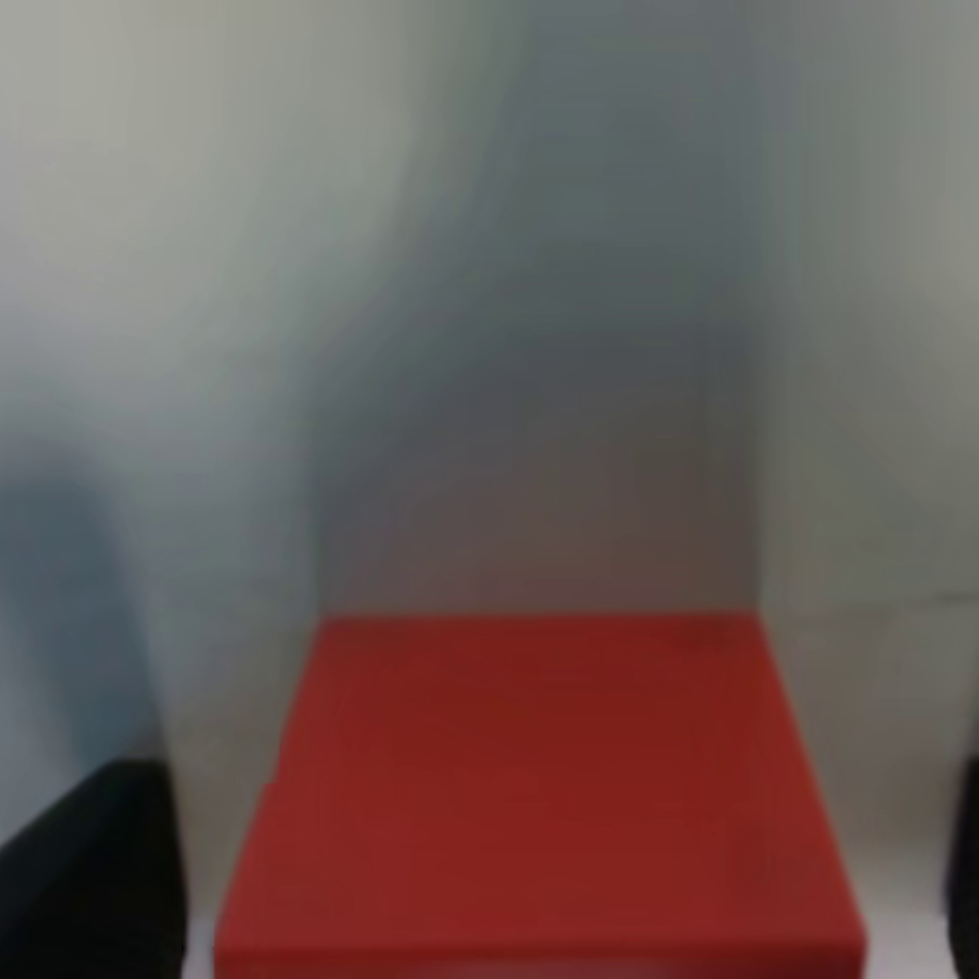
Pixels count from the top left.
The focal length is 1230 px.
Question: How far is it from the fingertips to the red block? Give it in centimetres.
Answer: About 3.1 centimetres

